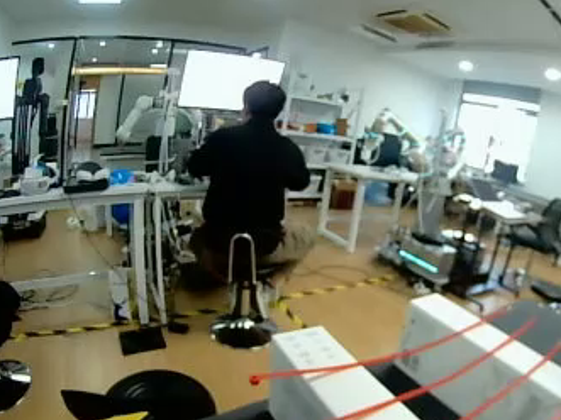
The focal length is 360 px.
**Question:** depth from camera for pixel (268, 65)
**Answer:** Around 209.8 cm.

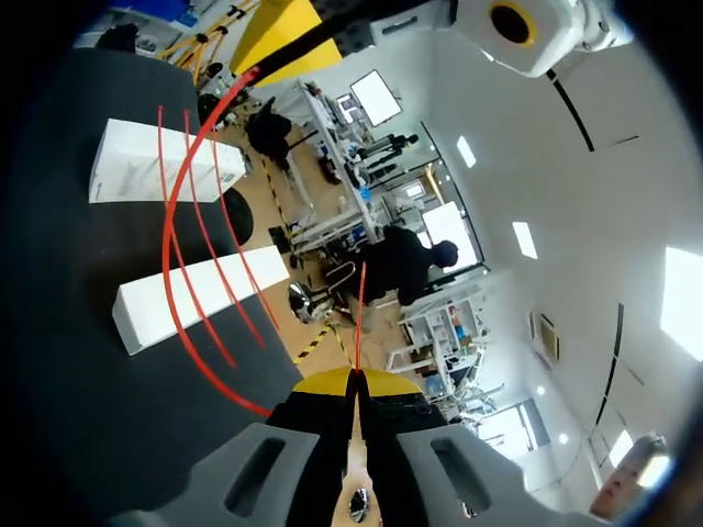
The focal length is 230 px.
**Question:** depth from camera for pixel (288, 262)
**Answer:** Around 189.4 cm.

